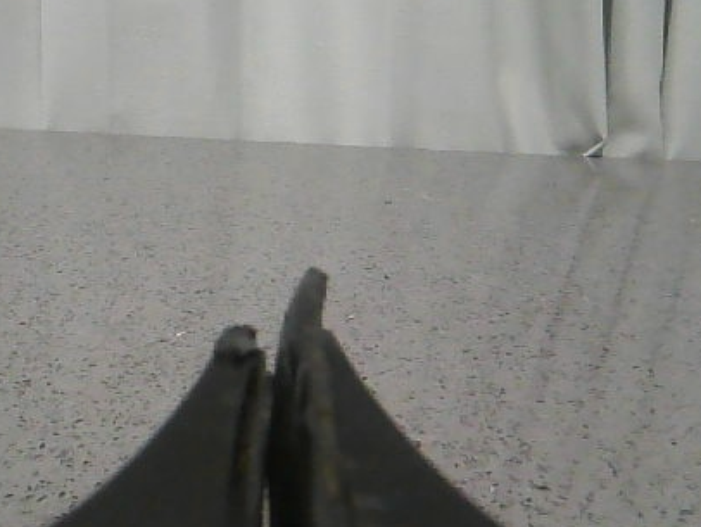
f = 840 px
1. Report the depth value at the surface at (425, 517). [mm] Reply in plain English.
The camera sees the surface at (425, 517) at a depth of 76 millimeters.
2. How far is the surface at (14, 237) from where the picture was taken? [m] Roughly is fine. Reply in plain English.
The depth of the surface at (14, 237) is 0.50 meters.
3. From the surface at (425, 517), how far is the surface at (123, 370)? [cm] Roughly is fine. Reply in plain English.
Going straight from the surface at (425, 517) to the surface at (123, 370) covers 30 centimeters.
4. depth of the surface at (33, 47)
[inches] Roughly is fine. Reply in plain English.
Relative to the camera, the surface at (33, 47) sits at a depth of 29 inches.
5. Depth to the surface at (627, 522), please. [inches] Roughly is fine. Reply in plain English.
The surface at (627, 522) lies at roughly 12 inches from the camera.
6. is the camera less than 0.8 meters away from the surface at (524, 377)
Yes
